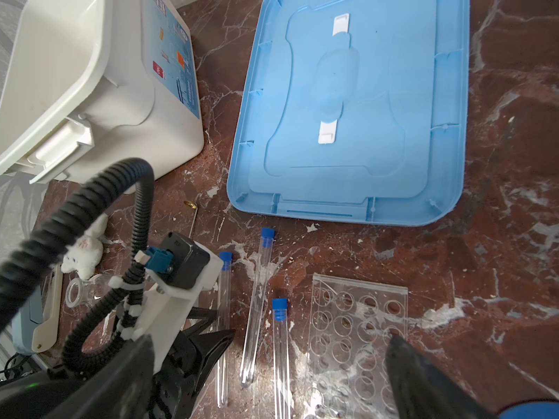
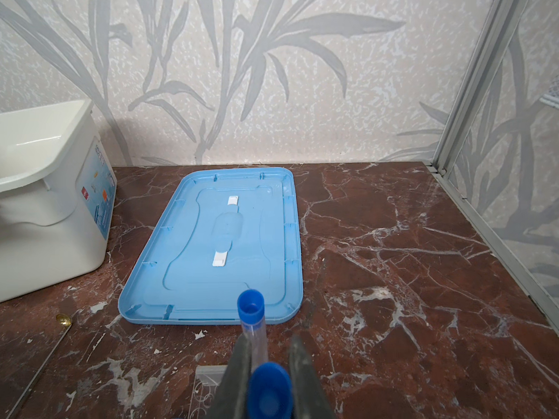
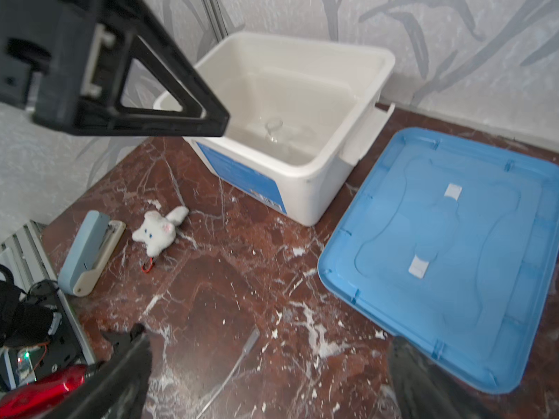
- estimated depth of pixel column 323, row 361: 31.8 centimetres
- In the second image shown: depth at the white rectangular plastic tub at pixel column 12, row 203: 24.8 centimetres
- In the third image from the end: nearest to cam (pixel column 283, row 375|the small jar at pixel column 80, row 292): Pixel column 283, row 375
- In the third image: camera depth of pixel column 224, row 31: 73.4 centimetres
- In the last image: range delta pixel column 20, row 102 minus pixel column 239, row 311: -27.7 centimetres
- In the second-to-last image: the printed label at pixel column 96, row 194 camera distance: 39.0 centimetres
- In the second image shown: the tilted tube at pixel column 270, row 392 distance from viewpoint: 8.0 centimetres
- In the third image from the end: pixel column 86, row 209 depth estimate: 7.2 centimetres
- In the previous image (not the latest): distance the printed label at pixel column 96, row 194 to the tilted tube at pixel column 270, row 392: 44.9 centimetres
